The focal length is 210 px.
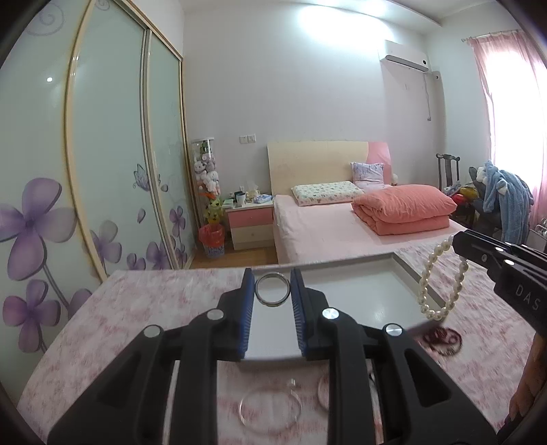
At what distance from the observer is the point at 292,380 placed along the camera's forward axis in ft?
0.666

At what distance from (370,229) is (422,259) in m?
0.971

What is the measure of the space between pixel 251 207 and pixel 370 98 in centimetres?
198.6

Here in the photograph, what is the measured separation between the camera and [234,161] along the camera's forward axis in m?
2.234

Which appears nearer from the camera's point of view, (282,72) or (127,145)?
(127,145)

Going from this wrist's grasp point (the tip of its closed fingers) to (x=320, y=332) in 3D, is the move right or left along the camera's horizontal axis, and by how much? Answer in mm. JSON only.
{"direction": "right", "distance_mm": 18}

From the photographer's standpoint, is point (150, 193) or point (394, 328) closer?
point (394, 328)

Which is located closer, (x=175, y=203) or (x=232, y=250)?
(x=175, y=203)

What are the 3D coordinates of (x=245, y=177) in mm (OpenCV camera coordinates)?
(-301, -511, 2298)

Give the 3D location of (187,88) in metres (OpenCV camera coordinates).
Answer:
(-0.982, -1.542, 1.899)

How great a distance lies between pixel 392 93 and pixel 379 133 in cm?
64.5

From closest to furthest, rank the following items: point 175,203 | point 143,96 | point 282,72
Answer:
1. point 143,96
2. point 175,203
3. point 282,72

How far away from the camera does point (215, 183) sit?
211.5 cm

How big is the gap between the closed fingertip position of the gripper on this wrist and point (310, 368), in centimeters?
18.9

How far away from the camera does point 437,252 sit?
0.454ft

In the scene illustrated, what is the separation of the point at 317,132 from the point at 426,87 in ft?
6.770

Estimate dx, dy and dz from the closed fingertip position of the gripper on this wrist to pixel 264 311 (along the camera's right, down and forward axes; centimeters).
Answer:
(-1.4, 11.8, 21.0)

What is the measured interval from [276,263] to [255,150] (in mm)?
1225

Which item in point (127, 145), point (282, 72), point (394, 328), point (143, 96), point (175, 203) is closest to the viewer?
point (394, 328)

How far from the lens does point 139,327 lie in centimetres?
29.3

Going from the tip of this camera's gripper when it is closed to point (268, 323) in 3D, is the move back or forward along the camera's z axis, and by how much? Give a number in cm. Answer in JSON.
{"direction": "forward", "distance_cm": 18.2}

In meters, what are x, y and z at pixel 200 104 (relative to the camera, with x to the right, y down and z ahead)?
(-0.807, -1.324, 1.987)

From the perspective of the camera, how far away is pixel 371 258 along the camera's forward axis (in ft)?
1.367

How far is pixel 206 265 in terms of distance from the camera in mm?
1957

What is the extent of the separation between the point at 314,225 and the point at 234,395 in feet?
4.501

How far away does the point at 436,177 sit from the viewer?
2441 mm

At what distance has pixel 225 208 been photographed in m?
2.030
